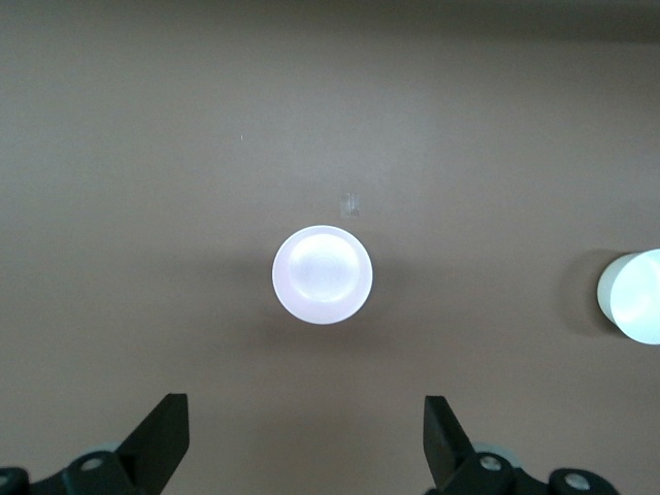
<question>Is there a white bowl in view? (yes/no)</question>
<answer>yes</answer>
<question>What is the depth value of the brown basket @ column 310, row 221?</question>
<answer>no brown basket in view</answer>
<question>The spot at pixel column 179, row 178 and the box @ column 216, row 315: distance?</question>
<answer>box not found</answer>
